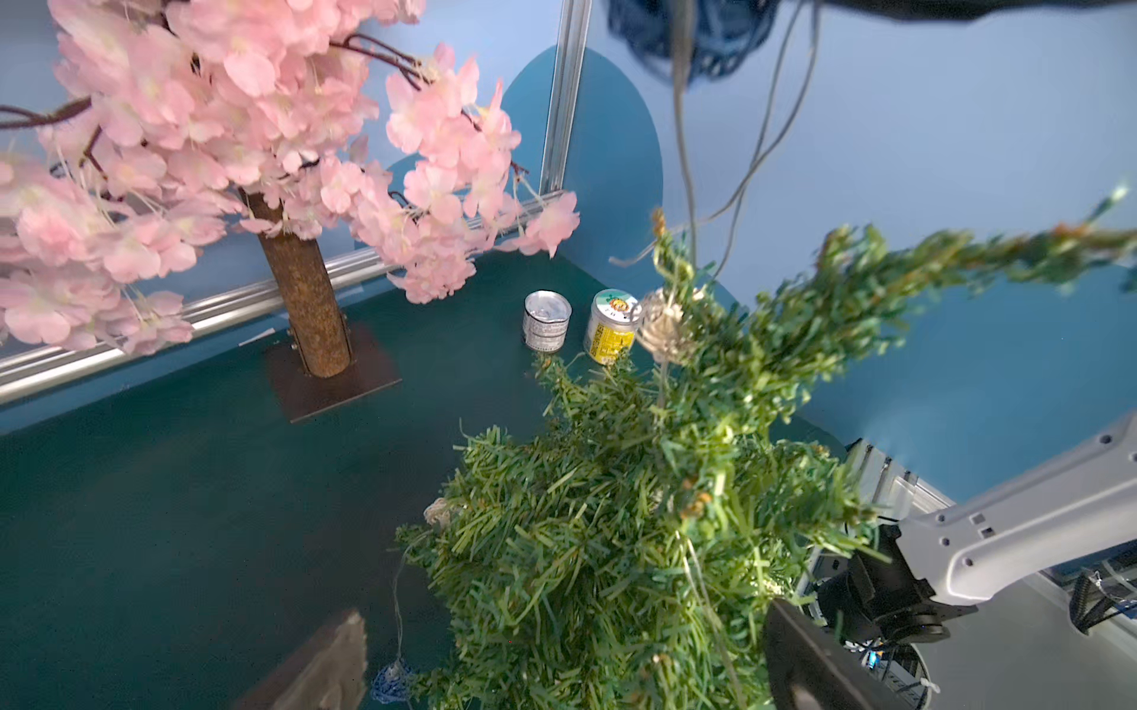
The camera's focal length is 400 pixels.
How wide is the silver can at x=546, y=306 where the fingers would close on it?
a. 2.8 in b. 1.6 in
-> a
